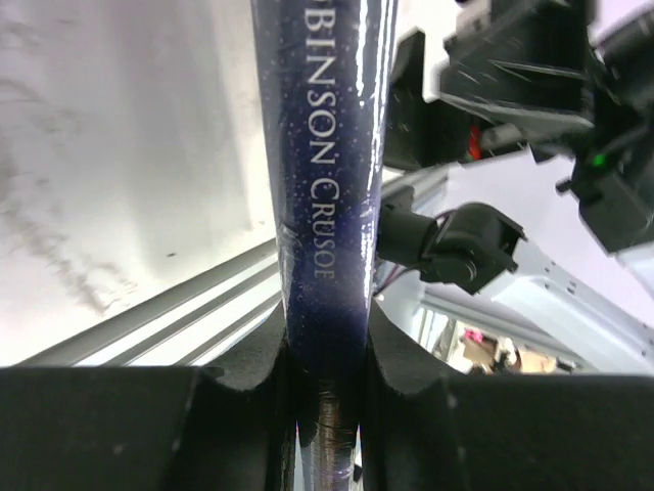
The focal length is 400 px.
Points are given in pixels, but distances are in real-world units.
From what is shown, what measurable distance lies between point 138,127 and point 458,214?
0.32 meters

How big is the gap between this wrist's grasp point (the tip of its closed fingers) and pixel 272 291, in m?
0.18

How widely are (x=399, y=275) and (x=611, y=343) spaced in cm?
27.6

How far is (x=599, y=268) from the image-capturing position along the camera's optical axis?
65.2 cm

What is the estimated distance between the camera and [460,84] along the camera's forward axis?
168mm

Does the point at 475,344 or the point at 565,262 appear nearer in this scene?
the point at 565,262

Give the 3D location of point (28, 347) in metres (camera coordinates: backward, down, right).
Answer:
(-0.171, 0.043, -0.131)

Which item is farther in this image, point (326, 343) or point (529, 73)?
point (529, 73)

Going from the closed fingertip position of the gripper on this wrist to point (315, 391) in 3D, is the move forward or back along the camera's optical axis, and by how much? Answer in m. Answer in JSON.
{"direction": "back", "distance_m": 0.058}

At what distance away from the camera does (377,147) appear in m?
0.06

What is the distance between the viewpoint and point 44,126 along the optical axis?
0.501 ft

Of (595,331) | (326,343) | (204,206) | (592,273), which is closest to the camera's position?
(326,343)

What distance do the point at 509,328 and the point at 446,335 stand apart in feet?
1.85

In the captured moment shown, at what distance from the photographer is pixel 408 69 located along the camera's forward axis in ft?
0.90

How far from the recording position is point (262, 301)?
316 millimetres

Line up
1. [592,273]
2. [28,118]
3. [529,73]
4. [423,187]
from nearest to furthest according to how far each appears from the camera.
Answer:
[28,118] < [529,73] < [423,187] < [592,273]

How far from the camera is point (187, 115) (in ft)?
0.68

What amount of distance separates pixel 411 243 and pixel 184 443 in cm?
40.6

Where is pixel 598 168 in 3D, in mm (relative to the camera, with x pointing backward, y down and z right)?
(-280, -55, 188)

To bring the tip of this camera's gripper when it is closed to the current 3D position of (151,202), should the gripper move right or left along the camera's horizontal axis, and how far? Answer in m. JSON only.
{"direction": "left", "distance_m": 0.091}

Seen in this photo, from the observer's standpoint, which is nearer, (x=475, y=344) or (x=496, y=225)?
(x=496, y=225)

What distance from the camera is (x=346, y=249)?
0.07 meters

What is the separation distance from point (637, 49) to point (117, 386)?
1.021 feet

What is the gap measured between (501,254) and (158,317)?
0.31m

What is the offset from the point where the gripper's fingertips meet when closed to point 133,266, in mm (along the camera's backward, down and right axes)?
(-56, -8, -101)

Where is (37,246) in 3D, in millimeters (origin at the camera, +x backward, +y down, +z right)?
(-163, 0, -121)

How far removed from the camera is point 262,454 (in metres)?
0.06
